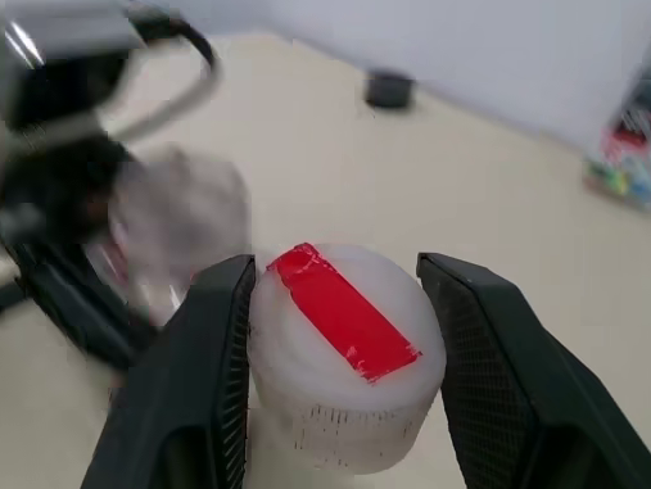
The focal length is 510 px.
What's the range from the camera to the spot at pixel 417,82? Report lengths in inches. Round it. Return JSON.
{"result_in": 30}
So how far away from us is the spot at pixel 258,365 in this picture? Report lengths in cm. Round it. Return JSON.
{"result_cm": 8}
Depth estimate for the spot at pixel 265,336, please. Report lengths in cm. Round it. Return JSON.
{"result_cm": 8}
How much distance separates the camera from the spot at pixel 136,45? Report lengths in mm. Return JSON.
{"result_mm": 151}
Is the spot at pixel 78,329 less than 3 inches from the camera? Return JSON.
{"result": false}
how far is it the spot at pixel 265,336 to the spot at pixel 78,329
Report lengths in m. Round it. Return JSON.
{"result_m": 0.10}
